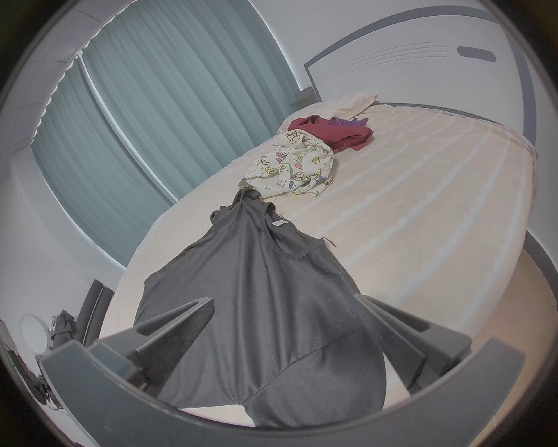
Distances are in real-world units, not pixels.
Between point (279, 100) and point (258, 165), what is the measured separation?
1.413m

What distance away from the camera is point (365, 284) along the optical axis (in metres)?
0.167

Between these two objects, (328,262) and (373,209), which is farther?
(373,209)

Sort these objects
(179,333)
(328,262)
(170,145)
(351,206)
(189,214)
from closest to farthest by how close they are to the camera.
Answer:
(179,333) < (328,262) < (351,206) < (189,214) < (170,145)

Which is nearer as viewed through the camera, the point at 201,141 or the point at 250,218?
the point at 250,218

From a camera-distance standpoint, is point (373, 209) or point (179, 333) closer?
point (179, 333)

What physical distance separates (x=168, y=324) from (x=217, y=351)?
0.657 ft

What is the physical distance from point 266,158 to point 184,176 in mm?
1389

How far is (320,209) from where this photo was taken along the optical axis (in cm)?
29.9

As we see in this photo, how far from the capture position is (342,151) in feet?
1.447

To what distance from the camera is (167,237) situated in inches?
26.74

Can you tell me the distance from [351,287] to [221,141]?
1.630 m

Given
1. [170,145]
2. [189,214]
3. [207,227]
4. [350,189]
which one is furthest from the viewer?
[170,145]

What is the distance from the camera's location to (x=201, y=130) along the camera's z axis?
4.042 ft

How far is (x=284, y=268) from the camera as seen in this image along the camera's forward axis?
24.2 centimetres

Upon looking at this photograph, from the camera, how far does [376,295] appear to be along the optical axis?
5.94 inches

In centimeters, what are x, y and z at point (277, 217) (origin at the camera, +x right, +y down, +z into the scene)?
(-0.2, -1.3, 33.8)

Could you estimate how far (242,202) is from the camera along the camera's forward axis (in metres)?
0.371

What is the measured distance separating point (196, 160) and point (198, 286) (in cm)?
148.6

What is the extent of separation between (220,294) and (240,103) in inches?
64.16

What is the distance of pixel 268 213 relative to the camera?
0.352 meters

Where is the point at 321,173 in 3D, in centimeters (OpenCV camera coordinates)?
(10.0, -11.6, 33.2)

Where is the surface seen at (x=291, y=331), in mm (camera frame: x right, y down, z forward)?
(16, 134, 163)
